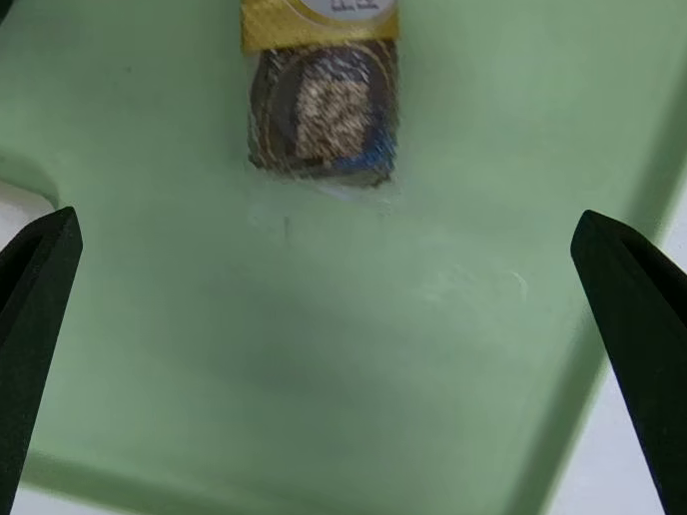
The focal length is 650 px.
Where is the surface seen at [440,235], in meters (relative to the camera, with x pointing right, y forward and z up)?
(0.030, 0.212, 0.007)

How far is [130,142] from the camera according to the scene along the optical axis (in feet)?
0.66

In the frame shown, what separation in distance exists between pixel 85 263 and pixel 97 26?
7.7 centimetres

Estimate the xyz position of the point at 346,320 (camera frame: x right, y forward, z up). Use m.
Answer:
(0.000, 0.218, -0.021)

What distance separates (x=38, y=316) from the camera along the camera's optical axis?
0.09 metres

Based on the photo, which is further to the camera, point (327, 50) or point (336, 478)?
point (336, 478)

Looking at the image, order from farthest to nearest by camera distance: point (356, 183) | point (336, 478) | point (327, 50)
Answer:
point (336, 478), point (356, 183), point (327, 50)

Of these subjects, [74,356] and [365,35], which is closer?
[365,35]

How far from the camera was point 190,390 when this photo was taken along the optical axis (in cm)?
22.3

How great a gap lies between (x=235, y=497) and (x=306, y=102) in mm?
146

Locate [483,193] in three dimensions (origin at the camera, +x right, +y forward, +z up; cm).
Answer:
(4.3, 21.0, 2.0)

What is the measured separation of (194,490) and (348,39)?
166mm

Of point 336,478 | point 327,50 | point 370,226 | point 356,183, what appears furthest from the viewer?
point 336,478

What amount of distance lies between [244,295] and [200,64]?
0.08 meters

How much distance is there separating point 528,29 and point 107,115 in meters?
0.13

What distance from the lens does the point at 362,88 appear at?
0.562 feet

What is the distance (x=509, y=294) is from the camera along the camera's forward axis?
218 mm

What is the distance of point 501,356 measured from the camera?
223mm

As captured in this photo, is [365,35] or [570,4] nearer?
[365,35]

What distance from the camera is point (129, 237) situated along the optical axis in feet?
0.68

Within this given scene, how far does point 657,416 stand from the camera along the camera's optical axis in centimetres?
9.6

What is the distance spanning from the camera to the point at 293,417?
22.6cm

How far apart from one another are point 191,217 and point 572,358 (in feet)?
0.44
